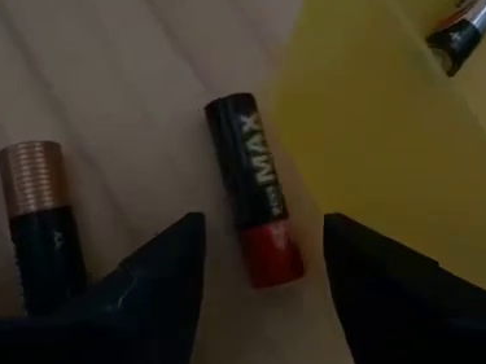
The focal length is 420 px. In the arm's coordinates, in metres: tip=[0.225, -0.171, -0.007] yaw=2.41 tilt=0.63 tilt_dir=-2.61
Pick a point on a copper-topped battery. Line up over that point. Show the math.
Copper-topped battery: pixel (40, 216)
Spot straight below the gripper: (265, 231)
Error right in the image ≈ -0.054 m
Error up in the image ≈ 0.002 m
Image right, in the arm's axes = (cos(yaw), sin(yaw)) = (cos(2.41), sin(2.41)) = (-0.744, 0.668)
Image up, in the arm's axes = (-sin(yaw), cos(yaw)) = (-0.668, -0.744)
Move = error right · image right + error up · image up = -0.054 · (-0.744, 0.668) + 0.002 · (-0.668, -0.744) = (0.039, -0.038) m
New position = tip + move = (0.225, -0.171) + (0.039, -0.038) = (0.264, -0.209) m
Distance to move = √(0.039² + (-0.038)²) = 0.054 m
Lined up before moving (within 0.02 m)? 0.054 ≥ 0.02, so no
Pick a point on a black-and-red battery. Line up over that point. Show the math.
Black-and-red battery: pixel (253, 189)
Spot straight below the gripper: (265, 231)
Error right in the image ≈ -0.005 m
Error up in the image ≈ 0.010 m
Image right, in the arm's axes = (cos(yaw), sin(yaw)) = (cos(2.41), sin(2.41)) = (-0.744, 0.668)
Image up, in the arm's axes = (-sin(yaw), cos(yaw)) = (-0.668, -0.744)
Move = error right · image right + error up · image up = -0.005 · (-0.744, 0.668) + 0.010 · (-0.668, -0.744) = (-0.003, -0.011) m
New position = tip + move = (0.225, -0.171) + (-0.003, -0.011) = (0.222, -0.182) m
Distance to move = √((-0.003)² + (-0.011)²) = 0.011 m
Lined up before moving (within 0.02 m)? 0.011 < 0.02, so yes
